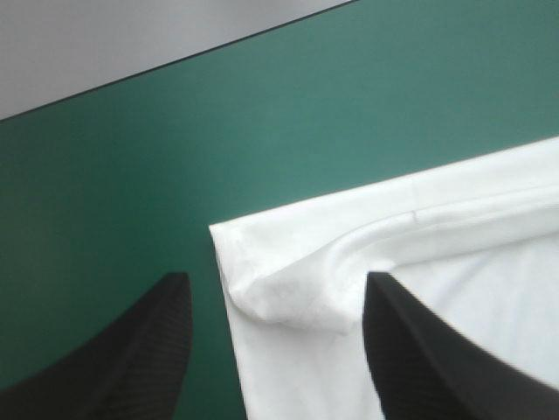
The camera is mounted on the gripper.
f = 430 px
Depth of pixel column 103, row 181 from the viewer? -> The distance from the camera to pixel column 103, row 181 is 29.8 centimetres.
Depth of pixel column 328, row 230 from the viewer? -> The distance from the camera to pixel column 328, row 230 is 27.6 centimetres.
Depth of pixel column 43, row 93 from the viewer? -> The distance from the camera to pixel column 43, row 93 is 32.2 centimetres.
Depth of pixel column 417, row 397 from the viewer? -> The distance from the camera to pixel column 417, row 397 is 8.1 centimetres.
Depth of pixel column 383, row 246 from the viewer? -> The distance from the camera to pixel column 383, row 246 is 27.0 centimetres.
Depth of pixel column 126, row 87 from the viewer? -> The distance from the camera to pixel column 126, row 87 is 32.0 centimetres.
